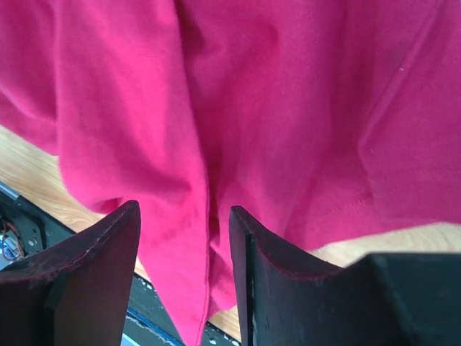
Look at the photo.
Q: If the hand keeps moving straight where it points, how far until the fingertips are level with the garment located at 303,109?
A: 25 millimeters more.
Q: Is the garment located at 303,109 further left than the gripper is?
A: no
